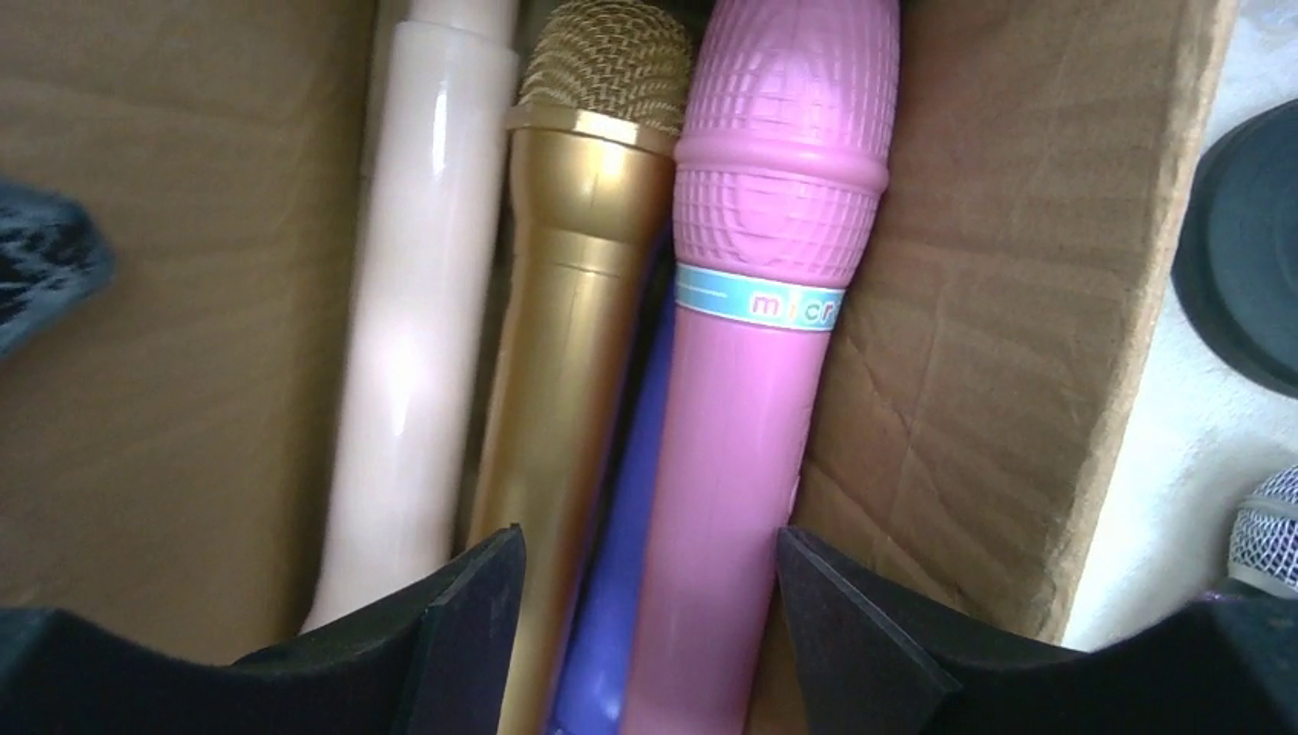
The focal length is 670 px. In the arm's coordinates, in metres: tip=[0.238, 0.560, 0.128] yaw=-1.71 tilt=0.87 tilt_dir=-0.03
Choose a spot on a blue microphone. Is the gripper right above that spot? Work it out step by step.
Blue microphone: pixel (608, 628)
Where the gripper would land: (651, 538)
Offset right in the picture ≈ -0.014 m
Offset up in the picture ≈ -0.024 m
Picture right, in the arm's axes = (cos(yaw), sin(yaw)) = (cos(-1.71), sin(-1.71)) = (-0.139, -0.990)
Picture up, in the arm's axes = (-sin(yaw), cos(yaw)) = (0.990, -0.139)
Move = offset right · picture right + offset up · picture up = -0.014 · (-0.139, -0.990) + (-0.024) · (0.990, -0.139) = (-0.022, 0.017) m
Target = tip + move = (0.238, 0.560) + (-0.022, 0.017) = (0.216, 0.577) m
Length of the move = √((-0.022)² + 0.017²) = 0.028 m
Lined up (within 0.02 m)? 0.028 ≥ 0.02, so no
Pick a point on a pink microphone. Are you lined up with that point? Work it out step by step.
Pink microphone: pixel (750, 383)
Where the gripper would land: (651, 538)
Offset right in the picture ≈ 0.022 m
Offset up in the picture ≈ 0.033 m
Picture right, in the arm's axes = (cos(yaw), sin(yaw)) = (cos(-1.71), sin(-1.71)) = (-0.139, -0.990)
Picture up, in the arm's axes = (-sin(yaw), cos(yaw)) = (0.990, -0.139)
Move = offset right · picture right + offset up · picture up = 0.022 · (-0.139, -0.990) + 0.033 · (0.990, -0.139) = (0.030, -0.026) m
Target = tip + move = (0.238, 0.560) + (0.030, -0.026) = (0.268, 0.534) m
Length of the move = √(0.030² + (-0.026)²) = 0.040 m
Lined up (within 0.02 m)? 0.040 ≥ 0.02, so no
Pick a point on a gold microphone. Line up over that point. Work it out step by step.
Gold microphone: pixel (559, 307)
Where the gripper would land: (651, 538)
Offset right in the picture ≈ -0.020 m
Offset up in the picture ≈ 0.052 m
Picture right, in the arm's axes = (cos(yaw), sin(yaw)) = (cos(-1.71), sin(-1.71)) = (-0.139, -0.990)
Picture up, in the arm's axes = (-sin(yaw), cos(yaw)) = (0.990, -0.139)
Move = offset right · picture right + offset up · picture up = -0.020 · (-0.139, -0.990) + 0.052 · (0.990, -0.139) = (0.054, 0.013) m
Target = tip + move = (0.238, 0.560) + (0.054, 0.013) = (0.292, 0.573) m
Length of the move = √(0.054² + 0.013²) = 0.056 m
Lined up before moving (within 0.02 m)? 0.056 ≥ 0.02, so no
